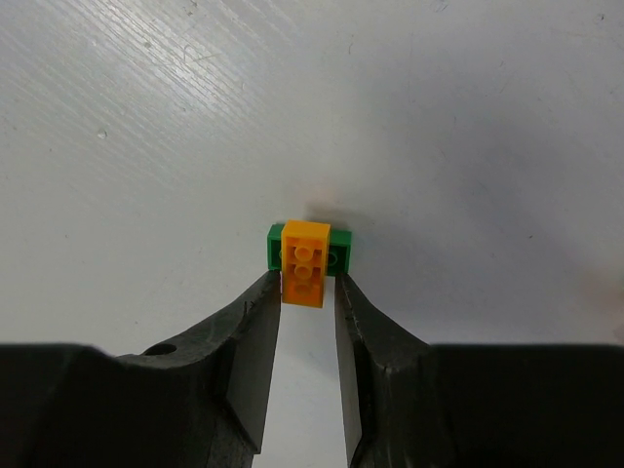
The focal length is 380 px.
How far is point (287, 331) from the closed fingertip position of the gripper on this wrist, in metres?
0.05

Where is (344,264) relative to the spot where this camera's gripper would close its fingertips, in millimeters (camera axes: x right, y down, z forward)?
(15, -6, 2)

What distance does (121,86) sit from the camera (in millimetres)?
132

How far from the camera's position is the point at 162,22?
12.1 centimetres

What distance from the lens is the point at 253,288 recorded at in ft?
0.41

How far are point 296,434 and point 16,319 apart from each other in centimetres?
16.6

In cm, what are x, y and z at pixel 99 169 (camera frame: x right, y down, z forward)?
(-8.7, -2.5, 15.0)

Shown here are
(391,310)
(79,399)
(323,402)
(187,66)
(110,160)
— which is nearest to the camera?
(79,399)

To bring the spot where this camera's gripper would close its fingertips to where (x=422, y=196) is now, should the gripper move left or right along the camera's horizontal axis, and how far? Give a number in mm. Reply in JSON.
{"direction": "right", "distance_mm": 43}

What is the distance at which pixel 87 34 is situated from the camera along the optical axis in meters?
0.12

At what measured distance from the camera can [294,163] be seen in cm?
14.0

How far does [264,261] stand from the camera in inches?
6.44

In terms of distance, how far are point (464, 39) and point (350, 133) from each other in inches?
1.76

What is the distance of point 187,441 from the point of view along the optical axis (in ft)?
0.20

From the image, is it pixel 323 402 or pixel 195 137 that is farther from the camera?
pixel 323 402

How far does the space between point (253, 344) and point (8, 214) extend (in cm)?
14.0

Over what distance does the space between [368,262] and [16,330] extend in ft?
0.64

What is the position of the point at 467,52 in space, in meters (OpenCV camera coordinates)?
(0.045, -0.055, 0.116)

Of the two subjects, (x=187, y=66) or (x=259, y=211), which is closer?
(x=187, y=66)

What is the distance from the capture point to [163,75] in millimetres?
129

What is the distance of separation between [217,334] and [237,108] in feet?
0.27

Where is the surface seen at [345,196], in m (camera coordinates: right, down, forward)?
(0.010, -0.013, 0.145)

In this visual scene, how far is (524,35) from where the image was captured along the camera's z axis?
11.2 centimetres

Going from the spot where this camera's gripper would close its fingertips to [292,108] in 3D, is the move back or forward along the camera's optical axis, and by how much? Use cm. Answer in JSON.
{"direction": "back", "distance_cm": 1.9}

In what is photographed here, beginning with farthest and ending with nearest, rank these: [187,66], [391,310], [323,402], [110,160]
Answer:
[323,402], [391,310], [110,160], [187,66]

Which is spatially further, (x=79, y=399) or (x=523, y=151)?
(x=523, y=151)

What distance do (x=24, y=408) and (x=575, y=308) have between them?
0.18m
